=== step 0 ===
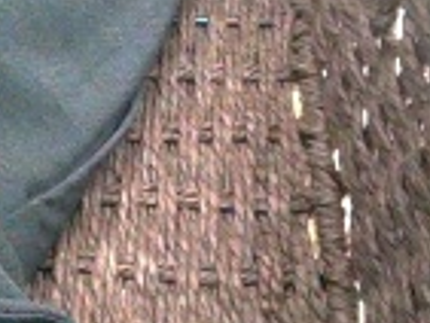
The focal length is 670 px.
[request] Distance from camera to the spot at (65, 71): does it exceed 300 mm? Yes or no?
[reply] No.
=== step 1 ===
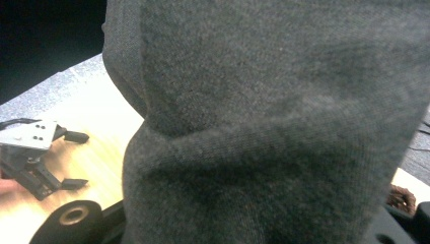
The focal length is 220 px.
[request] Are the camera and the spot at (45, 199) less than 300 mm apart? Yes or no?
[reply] No.
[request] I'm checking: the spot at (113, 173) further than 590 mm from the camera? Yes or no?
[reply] No.
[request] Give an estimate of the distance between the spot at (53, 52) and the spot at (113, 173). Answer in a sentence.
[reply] As the crow flies, the spot at (53, 52) to the spot at (113, 173) is 1019 mm.
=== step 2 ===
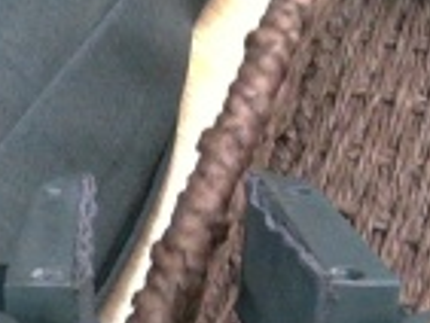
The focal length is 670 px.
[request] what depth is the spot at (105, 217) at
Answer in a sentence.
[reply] The distance from the camera to the spot at (105, 217) comes out to 203 mm.
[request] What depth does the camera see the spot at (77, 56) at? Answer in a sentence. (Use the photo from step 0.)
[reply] Looking through the camera, the spot at (77, 56) is about 210 mm away.
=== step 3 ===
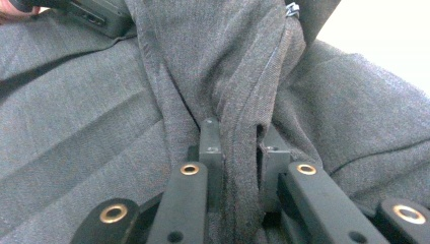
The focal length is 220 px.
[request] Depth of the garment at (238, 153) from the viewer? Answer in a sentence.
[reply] The distance from the camera to the garment at (238, 153) comes out to 83 mm.
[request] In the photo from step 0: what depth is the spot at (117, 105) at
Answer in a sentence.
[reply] Along the camera's viewing axis, the spot at (117, 105) is 220 mm out.
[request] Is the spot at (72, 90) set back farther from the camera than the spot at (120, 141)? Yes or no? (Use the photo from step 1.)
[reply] Yes.
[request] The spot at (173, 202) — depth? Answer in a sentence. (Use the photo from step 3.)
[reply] From where the picture was taken, the spot at (173, 202) is about 57 mm away.
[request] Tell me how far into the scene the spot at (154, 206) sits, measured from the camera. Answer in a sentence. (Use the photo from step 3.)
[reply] The estimated depth of the spot at (154, 206) from the camera is 66 mm.
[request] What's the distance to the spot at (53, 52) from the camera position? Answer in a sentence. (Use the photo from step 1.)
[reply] Seen from the camera, the spot at (53, 52) lies at a depth of 1101 mm.
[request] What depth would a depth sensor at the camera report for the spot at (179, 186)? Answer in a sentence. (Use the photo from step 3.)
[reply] The range from the camera to the spot at (179, 186) is 64 mm.
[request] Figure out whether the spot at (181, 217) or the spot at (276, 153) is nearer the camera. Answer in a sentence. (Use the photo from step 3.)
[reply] Measured from the camera, the closer of the spot at (276, 153) and the spot at (181, 217) is the spot at (181, 217).
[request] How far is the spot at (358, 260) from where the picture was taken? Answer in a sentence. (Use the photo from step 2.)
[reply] In camera coordinates, the spot at (358, 260) has a depth of 79 mm.
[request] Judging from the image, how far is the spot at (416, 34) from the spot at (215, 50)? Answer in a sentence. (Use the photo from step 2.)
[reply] From the spot at (416, 34) to the spot at (215, 50) it is 75 mm.
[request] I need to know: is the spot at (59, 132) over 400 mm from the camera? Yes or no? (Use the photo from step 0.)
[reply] No.
